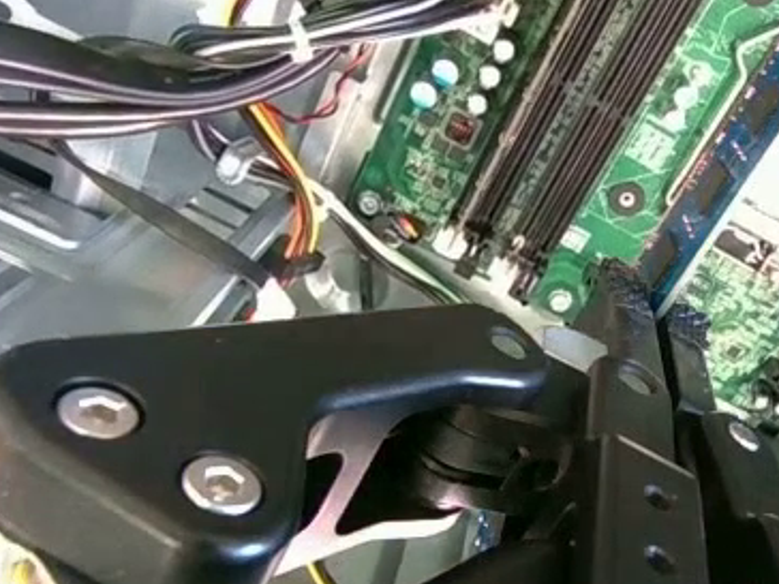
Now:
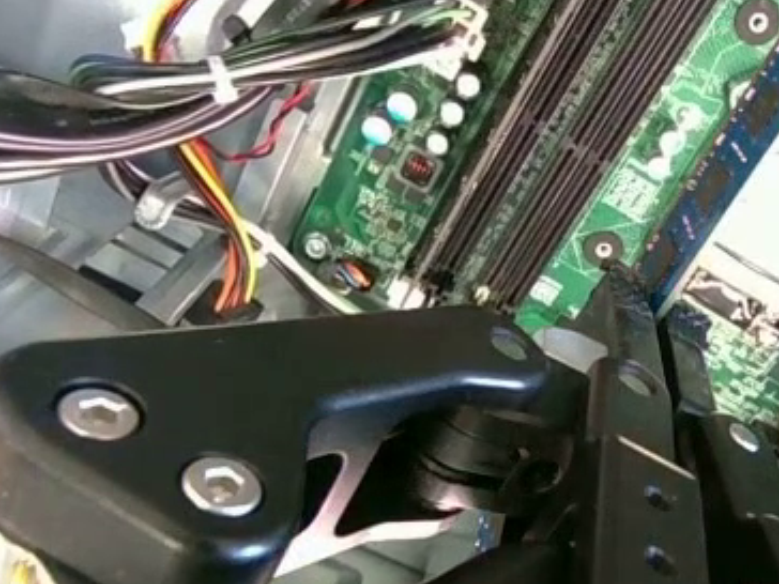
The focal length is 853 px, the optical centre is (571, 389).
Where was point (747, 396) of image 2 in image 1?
[762, 334]
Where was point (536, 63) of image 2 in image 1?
[563, 27]
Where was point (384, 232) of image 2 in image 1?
[429, 188]
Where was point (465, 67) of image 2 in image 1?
[501, 33]
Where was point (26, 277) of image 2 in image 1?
[136, 218]
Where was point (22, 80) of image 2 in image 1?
[138, 45]
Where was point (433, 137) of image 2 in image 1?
[473, 99]
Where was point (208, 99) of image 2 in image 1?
[287, 59]
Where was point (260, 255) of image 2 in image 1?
[321, 210]
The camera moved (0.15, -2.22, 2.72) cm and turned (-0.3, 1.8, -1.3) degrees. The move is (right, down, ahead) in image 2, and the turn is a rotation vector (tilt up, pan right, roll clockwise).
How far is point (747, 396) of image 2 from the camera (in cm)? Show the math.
Same point in image 1: (762, 334)
Lens distortion: small
Without the rotation = (762, 334) rotated by (0.3, -1.8, 1.3) degrees = (735, 334)
Parallax in y = 334 − 396 = -62 px
Pixels from centre = 334 − 389 = -55 px
Depth = (focal length × move down − pixels from centre × move ahead) / parallax = (853 × (-2.22) − (-55) × 2.72) / (-62) = (-1893.66 − (-149.6)) / (-62) = -1744.06 / (-62) = 28.1 cm
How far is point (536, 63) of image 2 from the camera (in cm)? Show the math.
Same point in image 1: (563, 27)
Lens distortion: small
Without the rotation = (563, 27) rotated by (0.3, -1.8, 1.3) degrees = (544, 21)
Parallax in y = 21 − 63 = -42 px
Pixels from centre = 21 − 389 = -368 px
Depth = (focal length × move down − pixels from centre × move ahead) / parallax = (853 × (-2.22) − (-368) × 2.72) / (-42) = (-1893.66 − (-1000.96)) / (-42) = -892.7 / (-42) = 21.3 cm
